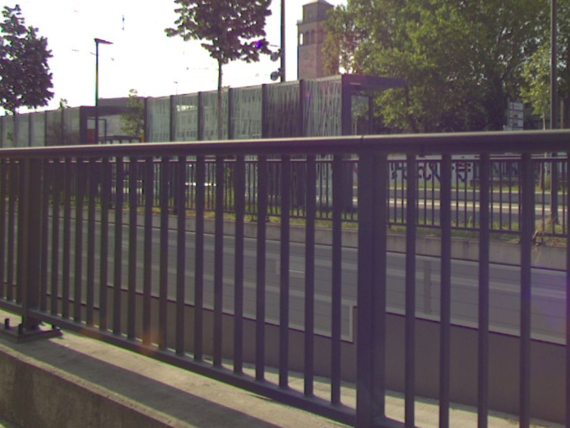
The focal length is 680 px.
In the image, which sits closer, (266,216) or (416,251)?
(416,251)

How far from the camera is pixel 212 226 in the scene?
1202 cm

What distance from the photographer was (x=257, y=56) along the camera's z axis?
13.8 m

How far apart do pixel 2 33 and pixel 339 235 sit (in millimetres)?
15907

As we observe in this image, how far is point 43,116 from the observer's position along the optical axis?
23037 mm

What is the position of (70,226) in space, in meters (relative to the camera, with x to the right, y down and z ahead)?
(-4.72, 0.24, 15.87)

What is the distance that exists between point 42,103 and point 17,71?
117 cm

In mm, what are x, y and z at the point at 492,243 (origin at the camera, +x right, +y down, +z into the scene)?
(2541, 359, 8184)

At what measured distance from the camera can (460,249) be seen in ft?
27.6

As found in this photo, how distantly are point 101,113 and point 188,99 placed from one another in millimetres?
5481

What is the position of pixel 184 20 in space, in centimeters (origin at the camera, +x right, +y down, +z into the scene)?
(-209, -395, 1422)

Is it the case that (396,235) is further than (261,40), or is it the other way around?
(261,40)

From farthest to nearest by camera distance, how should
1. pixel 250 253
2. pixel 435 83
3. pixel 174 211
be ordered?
pixel 435 83 > pixel 174 211 > pixel 250 253

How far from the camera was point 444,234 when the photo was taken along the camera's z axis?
10086mm

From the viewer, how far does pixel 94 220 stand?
597 inches

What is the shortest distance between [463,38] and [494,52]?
104 inches

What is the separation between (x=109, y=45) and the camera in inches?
819

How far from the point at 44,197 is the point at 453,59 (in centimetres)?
4080

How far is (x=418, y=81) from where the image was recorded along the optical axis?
45610mm

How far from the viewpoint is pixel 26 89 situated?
21.3 m

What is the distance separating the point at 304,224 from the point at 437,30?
33.6 metres

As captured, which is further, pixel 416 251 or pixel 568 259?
pixel 416 251

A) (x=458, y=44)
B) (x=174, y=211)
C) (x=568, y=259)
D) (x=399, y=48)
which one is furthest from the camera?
(x=399, y=48)
